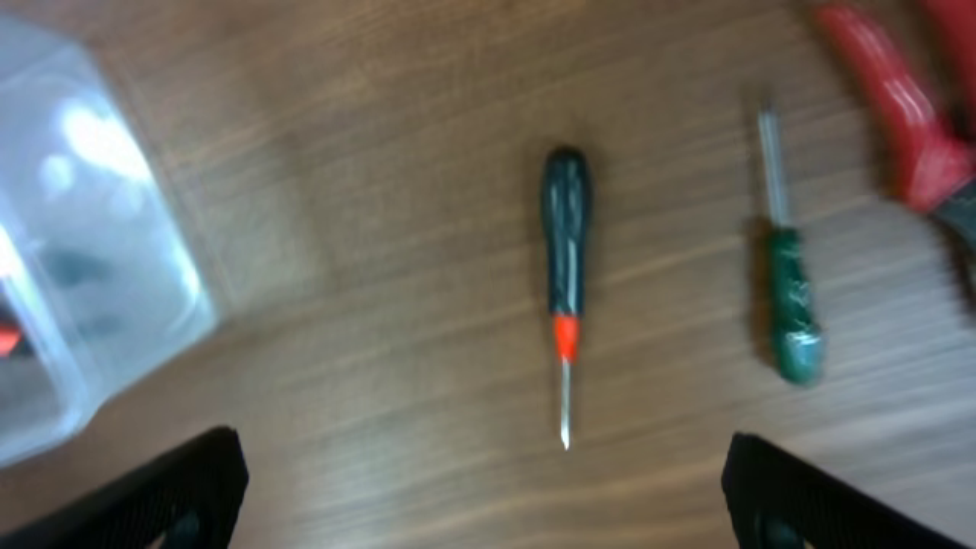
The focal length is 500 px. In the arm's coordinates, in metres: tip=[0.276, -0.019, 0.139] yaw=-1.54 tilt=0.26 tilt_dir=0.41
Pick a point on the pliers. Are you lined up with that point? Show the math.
Pliers: at (937, 166)
Spot straight below the gripper: (515, 284)
Offset right in the image: about 0.170 m
Offset up in the image: about 0.058 m
Image right, in the arm's axes = (cos(yaw), sin(yaw)) = (cos(-1.54), sin(-1.54)) = (0.031, -1.000)
Image up, in the arm's axes = (-sin(yaw), cos(yaw)) = (1.000, 0.031)
Move = offset right * image right + offset up * image up = 0.170 * (0.031, -1.000) + 0.058 * (1.000, 0.031) = (0.063, -0.168) m
Goal = tip + move = (0.276, -0.019) + (0.063, -0.168) = (0.339, -0.187) m
Distance to move = sqrt(0.063^2 + (-0.168)^2) = 0.179 m
Lined up (within 0.02 m)? 0.179 >= 0.02, so no
